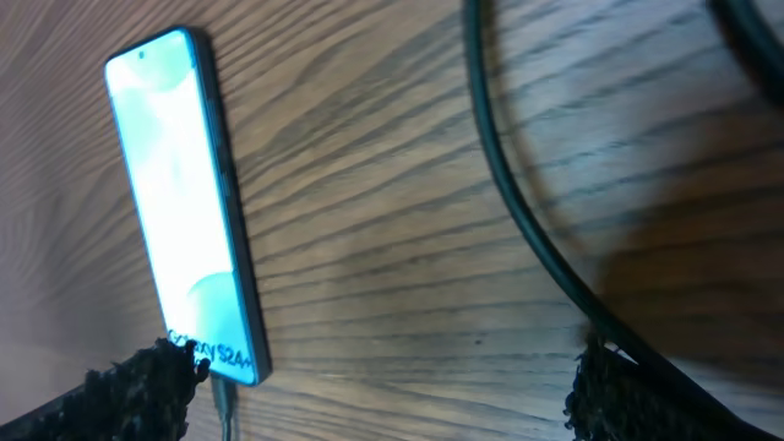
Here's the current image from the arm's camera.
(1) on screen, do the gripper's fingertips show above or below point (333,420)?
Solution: In the image, the gripper's fingertips are above point (333,420).
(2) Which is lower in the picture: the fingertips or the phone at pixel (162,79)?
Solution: The fingertips are lower in the picture.
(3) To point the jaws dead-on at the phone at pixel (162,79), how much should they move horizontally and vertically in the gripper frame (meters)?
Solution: Shift 0.098 m to the left and 0.055 m up.
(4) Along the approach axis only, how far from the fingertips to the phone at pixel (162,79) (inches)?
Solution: Around 4.2 in forward.
